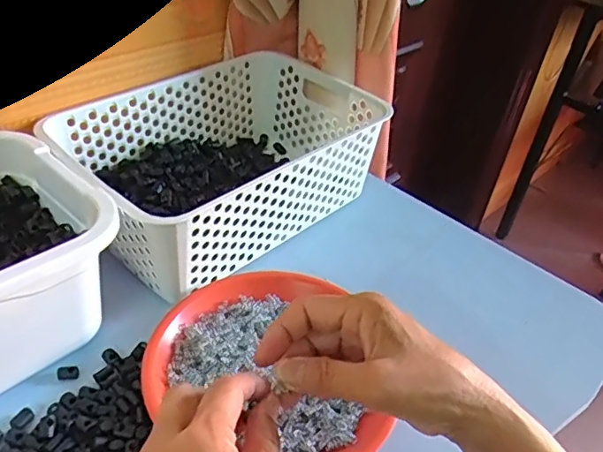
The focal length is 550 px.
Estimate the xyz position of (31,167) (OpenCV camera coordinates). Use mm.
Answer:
(-231, -50, 470)

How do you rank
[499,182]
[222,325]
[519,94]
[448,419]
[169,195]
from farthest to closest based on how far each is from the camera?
[499,182] > [519,94] > [169,195] > [222,325] > [448,419]

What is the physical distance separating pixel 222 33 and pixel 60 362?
38.3 cm

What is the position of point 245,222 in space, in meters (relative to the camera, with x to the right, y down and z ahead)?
(-0.050, -0.004, 0.490)

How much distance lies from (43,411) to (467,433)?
0.961ft

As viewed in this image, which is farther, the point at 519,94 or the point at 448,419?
the point at 519,94

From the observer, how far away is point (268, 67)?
0.66 meters

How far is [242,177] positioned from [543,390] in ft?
1.30

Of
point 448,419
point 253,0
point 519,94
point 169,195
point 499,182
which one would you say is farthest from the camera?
point 499,182

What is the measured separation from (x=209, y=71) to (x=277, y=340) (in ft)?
1.27

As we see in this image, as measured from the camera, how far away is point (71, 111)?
52.3cm

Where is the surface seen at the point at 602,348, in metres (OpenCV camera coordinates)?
(0.290, 0.118, 0.530)

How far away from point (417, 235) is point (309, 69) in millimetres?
232

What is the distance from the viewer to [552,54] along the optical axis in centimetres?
134.5

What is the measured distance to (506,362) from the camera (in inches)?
24.20

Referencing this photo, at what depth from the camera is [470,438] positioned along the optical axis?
0.31 metres

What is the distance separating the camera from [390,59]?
619 millimetres

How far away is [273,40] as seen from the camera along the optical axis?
651 millimetres

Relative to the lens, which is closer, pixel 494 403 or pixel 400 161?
pixel 494 403

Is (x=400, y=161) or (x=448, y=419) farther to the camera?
(x=400, y=161)

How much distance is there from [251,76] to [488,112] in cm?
96.0

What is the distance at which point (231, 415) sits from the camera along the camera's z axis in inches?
10.49

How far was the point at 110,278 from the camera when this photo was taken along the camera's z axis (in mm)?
508
